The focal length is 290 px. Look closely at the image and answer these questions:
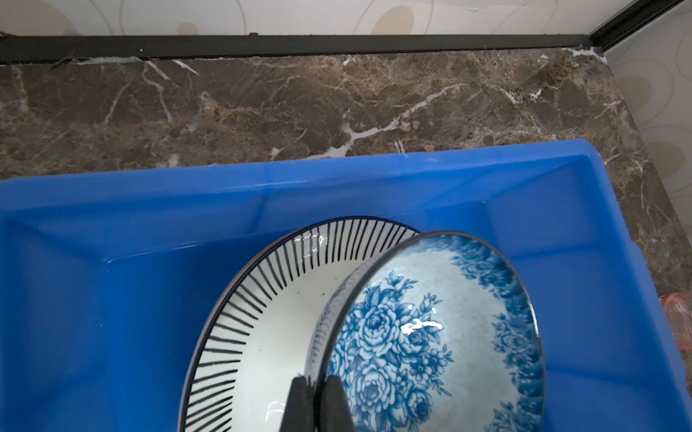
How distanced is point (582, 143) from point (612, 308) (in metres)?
0.12

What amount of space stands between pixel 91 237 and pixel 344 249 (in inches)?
5.45

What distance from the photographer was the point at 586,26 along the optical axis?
52.3cm

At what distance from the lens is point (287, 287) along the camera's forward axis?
178mm

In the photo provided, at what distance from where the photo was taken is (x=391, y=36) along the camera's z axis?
35.9 centimetres

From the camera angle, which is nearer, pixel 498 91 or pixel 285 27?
pixel 285 27

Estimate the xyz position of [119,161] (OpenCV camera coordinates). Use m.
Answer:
(-0.159, -0.036, 0.191)

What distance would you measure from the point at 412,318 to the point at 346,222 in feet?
0.21

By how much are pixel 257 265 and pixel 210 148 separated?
0.12 metres

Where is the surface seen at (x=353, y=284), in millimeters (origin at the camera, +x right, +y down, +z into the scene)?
(2, 22, 101)

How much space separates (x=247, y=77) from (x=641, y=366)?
35.9 cm

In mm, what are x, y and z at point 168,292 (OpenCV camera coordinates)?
(-117, 47, 181)

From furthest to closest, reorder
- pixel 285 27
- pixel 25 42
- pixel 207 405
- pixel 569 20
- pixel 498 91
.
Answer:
pixel 569 20 > pixel 498 91 > pixel 285 27 > pixel 25 42 > pixel 207 405

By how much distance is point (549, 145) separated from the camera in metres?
0.22

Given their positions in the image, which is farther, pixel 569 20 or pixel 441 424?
pixel 569 20

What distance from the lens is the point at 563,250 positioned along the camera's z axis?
0.856ft

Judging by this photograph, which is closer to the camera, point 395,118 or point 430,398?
point 430,398

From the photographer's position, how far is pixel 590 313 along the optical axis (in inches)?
9.82

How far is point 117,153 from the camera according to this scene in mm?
192

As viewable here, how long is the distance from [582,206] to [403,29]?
0.26 metres

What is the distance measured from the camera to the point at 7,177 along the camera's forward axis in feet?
0.53

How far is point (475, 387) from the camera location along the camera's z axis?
15.3 cm

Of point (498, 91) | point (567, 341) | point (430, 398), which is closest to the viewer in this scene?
point (430, 398)
